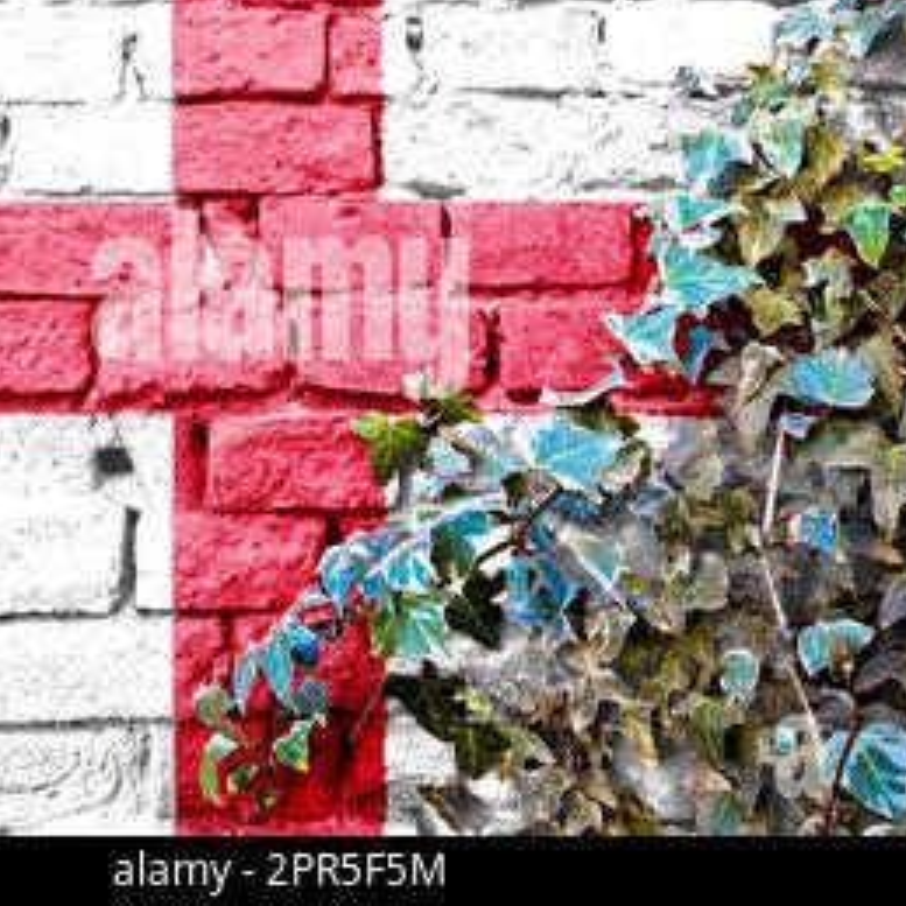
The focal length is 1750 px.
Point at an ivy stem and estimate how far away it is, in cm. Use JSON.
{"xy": [778, 592], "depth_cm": 116.4}
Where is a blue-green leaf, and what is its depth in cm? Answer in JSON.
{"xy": [879, 767], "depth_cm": 110.3}
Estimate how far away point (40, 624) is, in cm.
119.0
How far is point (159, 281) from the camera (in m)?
1.202
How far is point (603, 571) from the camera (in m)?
1.149
